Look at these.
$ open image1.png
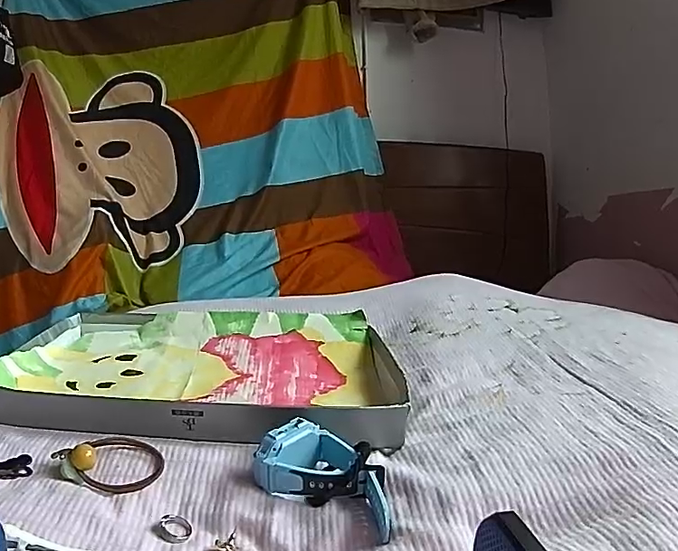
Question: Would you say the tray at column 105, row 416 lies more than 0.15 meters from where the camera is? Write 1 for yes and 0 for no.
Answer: 1

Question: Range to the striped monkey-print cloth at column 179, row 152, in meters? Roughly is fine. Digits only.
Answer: 1.7

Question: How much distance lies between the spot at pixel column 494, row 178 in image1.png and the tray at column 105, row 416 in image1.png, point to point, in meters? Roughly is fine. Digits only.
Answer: 1.7

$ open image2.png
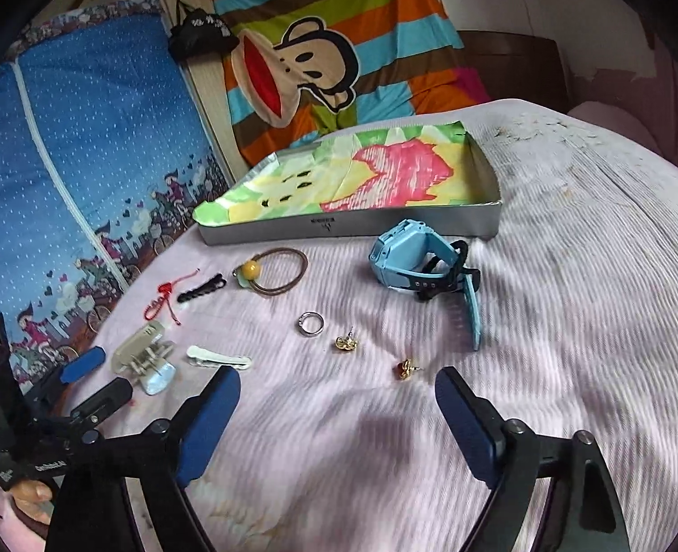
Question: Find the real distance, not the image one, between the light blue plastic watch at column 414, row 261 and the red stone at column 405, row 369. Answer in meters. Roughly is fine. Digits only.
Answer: 0.1

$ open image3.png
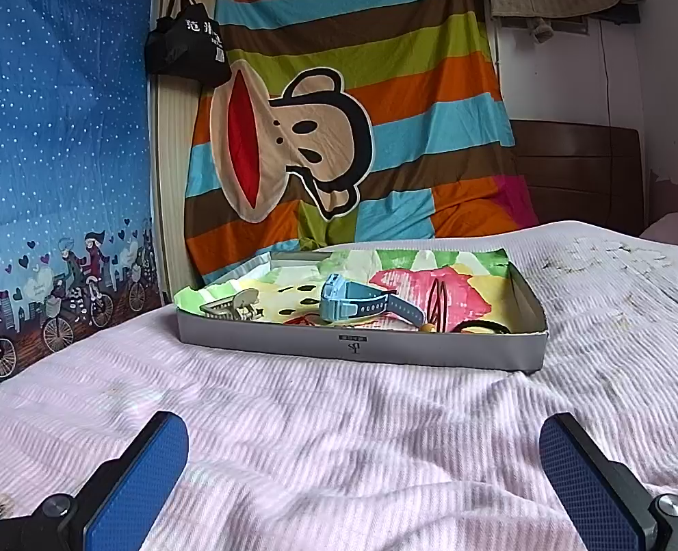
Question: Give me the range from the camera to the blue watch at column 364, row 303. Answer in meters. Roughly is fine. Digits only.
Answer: 0.4

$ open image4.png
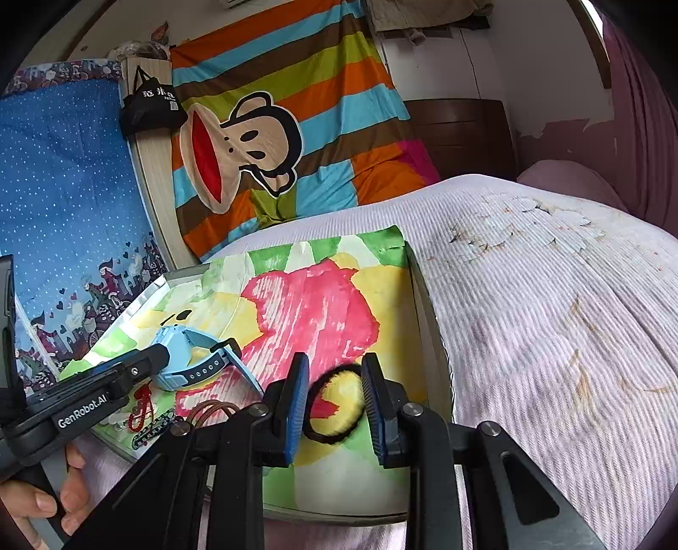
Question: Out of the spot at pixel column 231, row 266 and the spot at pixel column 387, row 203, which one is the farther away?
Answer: spot at pixel column 387, row 203

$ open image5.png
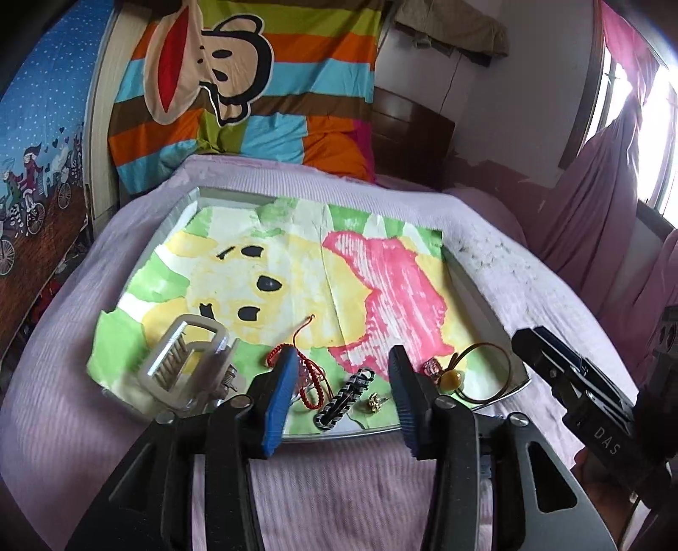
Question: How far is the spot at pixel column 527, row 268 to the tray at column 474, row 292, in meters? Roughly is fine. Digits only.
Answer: 0.2

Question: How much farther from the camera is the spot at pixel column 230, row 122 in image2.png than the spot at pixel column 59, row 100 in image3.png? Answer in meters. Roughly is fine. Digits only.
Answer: 0.4

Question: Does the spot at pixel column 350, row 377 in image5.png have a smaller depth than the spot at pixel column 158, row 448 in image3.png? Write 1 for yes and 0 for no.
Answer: 0

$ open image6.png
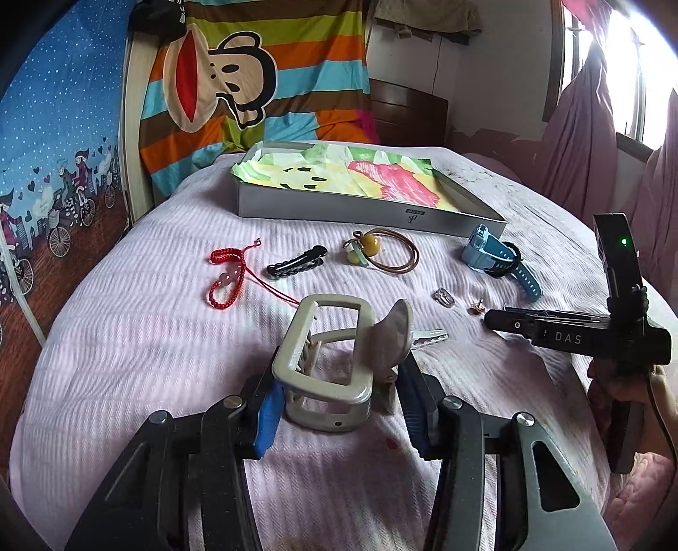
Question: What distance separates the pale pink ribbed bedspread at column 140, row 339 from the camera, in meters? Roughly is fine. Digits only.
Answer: 0.1

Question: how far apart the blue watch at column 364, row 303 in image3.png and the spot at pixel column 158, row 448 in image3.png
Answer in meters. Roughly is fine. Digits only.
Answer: 0.3

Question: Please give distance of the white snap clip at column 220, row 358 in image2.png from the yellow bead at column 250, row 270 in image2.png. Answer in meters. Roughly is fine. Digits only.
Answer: 0.1

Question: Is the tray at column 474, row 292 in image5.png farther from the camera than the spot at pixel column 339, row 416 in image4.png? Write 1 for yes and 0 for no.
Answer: 1

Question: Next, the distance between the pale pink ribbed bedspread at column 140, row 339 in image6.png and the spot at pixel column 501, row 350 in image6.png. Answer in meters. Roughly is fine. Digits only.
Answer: 0.2

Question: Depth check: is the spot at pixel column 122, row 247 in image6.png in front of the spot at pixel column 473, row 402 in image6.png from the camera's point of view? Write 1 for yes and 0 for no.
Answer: 0

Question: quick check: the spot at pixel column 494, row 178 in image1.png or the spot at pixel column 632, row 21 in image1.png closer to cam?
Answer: spot at pixel column 632, row 21 in image1.png

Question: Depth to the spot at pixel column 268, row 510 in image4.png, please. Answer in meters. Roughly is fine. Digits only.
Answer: 0.1

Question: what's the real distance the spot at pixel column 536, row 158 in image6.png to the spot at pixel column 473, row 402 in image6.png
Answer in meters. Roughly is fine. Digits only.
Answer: 1.4

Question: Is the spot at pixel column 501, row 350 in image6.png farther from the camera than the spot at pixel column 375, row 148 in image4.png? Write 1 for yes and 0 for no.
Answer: 0

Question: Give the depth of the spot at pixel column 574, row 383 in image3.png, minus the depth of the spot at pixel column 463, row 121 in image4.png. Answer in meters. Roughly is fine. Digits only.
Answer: -0.8

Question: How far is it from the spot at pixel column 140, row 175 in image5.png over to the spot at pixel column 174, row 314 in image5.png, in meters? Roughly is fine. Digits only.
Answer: 1.1

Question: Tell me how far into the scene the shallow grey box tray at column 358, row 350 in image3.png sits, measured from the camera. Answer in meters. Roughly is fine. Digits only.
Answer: 0.3

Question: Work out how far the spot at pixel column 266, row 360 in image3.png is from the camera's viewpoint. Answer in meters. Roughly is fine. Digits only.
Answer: 0.4

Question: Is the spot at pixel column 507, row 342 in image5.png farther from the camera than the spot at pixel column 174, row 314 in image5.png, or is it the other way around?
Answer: spot at pixel column 507, row 342 in image5.png

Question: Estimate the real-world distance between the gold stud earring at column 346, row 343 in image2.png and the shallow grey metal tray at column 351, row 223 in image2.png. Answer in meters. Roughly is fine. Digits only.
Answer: 0.1

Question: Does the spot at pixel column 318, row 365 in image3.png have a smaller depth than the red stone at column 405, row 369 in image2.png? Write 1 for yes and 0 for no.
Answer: 0

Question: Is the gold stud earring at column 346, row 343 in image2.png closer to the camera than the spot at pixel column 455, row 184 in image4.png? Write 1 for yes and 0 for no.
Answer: 1

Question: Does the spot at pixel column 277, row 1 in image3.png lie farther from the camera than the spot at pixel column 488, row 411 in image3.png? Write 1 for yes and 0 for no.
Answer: 1

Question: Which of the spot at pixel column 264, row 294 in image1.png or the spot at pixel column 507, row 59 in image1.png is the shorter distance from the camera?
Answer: spot at pixel column 264, row 294 in image1.png

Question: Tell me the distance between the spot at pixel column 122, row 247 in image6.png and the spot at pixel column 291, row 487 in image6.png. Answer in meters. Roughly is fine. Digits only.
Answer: 0.2

